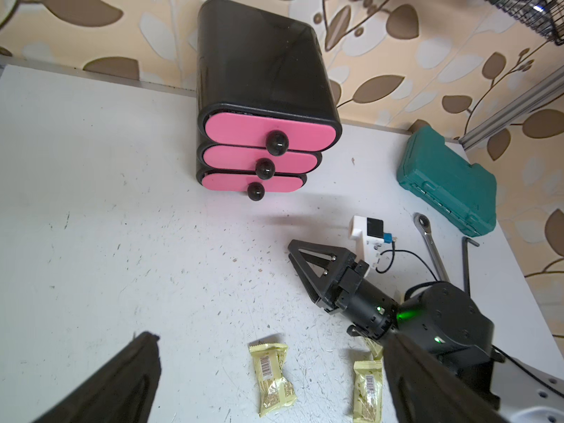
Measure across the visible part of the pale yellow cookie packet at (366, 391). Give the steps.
True size ~ 4.0 cm
Edge pixels: (354, 391), (382, 391)
Apparent size = 382 - 354 = 28 px
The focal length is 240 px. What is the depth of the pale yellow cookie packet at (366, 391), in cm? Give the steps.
Depth = focal length * true size / apparent size = 240 * 4.0 / 28 = 34.3 cm
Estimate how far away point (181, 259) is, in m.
0.362
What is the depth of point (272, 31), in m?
0.347
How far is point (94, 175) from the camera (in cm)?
37.1
